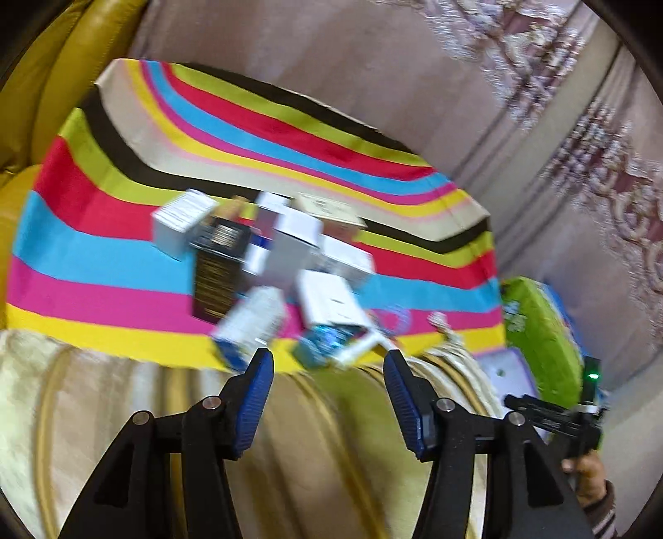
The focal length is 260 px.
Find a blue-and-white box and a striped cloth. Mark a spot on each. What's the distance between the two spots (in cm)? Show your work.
Blue-and-white box: at (245, 328), depth: about 18.0 cm
Striped cloth: at (124, 257), depth: about 19.1 cm
Gap in the image plane: about 14.9 cm
Depth gap = 19.1 - 18.0 = 1.1 cm
Straight-line distance = sqrt(gap in the image plane^2 + depth gap^2) = sqrt(14.9^2 + 1.1^2) = 14.9 cm
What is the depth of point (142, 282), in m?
0.190
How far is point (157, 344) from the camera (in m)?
0.166
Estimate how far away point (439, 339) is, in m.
0.343
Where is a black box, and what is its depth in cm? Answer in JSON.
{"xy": [216, 270], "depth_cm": 16.1}
